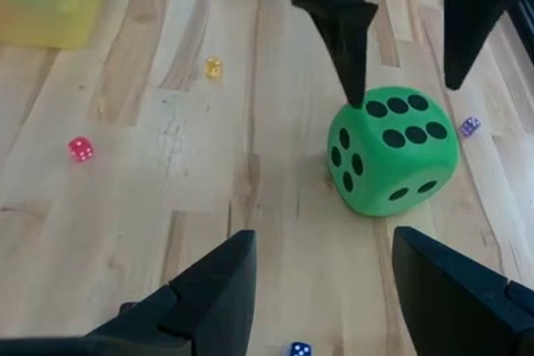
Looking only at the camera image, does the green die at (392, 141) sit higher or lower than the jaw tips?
higher

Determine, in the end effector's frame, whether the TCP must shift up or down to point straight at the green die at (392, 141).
down

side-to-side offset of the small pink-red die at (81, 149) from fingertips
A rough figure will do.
7 inches left

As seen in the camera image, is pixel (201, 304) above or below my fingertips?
below

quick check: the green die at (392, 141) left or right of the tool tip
right

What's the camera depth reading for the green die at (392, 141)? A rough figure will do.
approximately 12 inches

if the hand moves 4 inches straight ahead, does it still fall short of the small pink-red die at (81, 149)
yes

